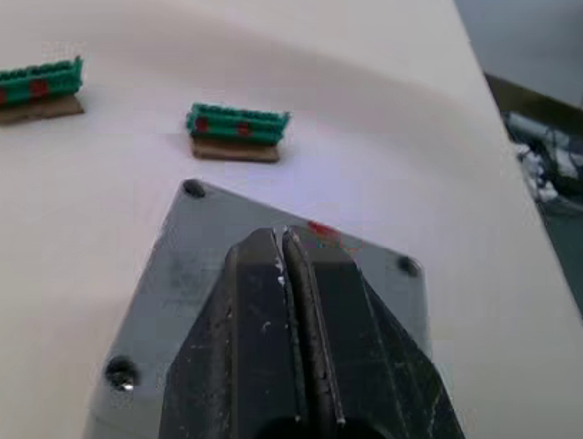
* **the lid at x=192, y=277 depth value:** 134 millimeters
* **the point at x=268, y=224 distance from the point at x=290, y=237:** 71 millimeters
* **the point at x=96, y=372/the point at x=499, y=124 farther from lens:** the point at x=499, y=124
